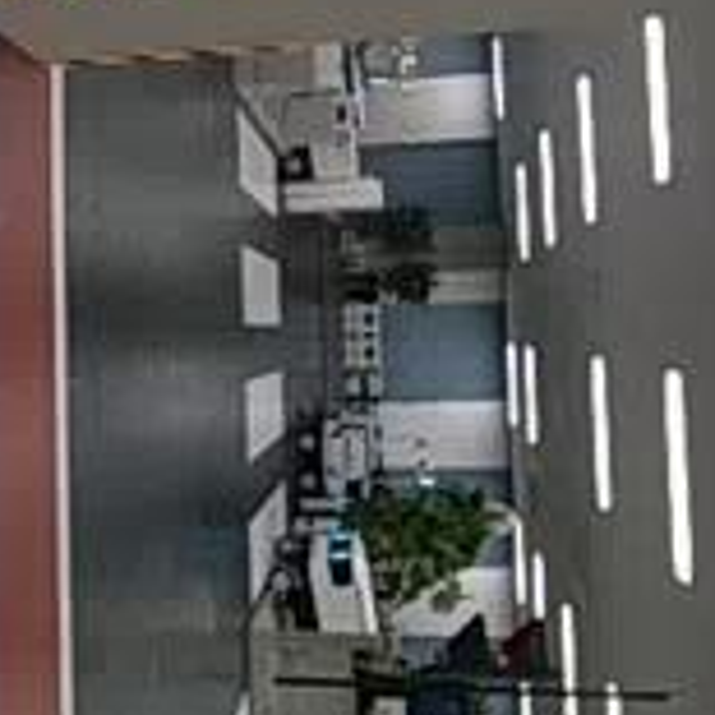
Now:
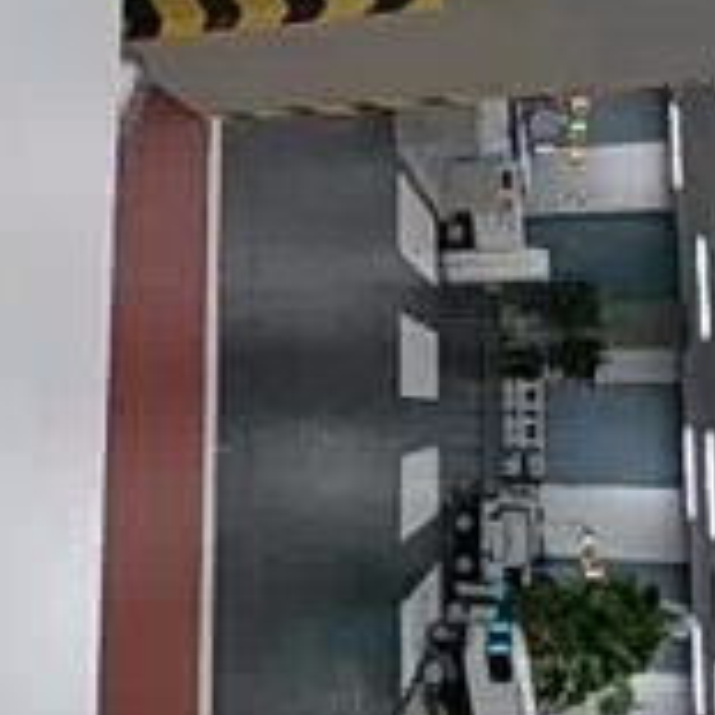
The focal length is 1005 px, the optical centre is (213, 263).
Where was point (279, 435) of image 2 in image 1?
[127, 368]
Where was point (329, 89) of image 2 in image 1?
[166, 40]
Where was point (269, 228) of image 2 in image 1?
[113, 169]
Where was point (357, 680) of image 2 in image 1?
[209, 593]
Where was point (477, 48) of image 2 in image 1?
[302, 2]
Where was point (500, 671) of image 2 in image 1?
[342, 576]
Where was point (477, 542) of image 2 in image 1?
[320, 459]
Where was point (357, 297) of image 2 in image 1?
[200, 232]
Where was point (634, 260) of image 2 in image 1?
[462, 187]
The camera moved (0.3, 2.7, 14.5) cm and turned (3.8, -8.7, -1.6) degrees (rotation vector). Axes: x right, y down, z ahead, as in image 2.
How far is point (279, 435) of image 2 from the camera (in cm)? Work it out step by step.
Same point in image 1: (127, 368)
Lens distortion: small
With the camera's turn undone = (127, 368) rotated by (-3.8, 8.7, 1.6) degrees = (276, 436)
Shift in x = 276 - 279 = -3 px, too small to triangulate
Estimated depth ≈ 380.3 cm
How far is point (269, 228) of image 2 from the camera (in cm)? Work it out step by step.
Same point in image 1: (113, 169)
Lens distortion: small
With the camera's turn undone = (113, 169) rotated by (-3.8, 8.7, 1.6) degrees = (268, 236)
Shift in y = 236 - 228 = 8 px, too small to triangulate
Estimated depth ≈ 375.4 cm
